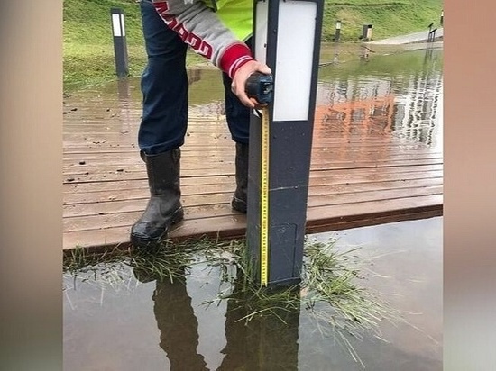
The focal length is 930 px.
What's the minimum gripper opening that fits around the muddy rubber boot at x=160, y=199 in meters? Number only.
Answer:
0.10
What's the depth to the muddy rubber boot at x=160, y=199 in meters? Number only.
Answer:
2.77
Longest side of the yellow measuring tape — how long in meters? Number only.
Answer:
0.47
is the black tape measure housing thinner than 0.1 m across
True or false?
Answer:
true
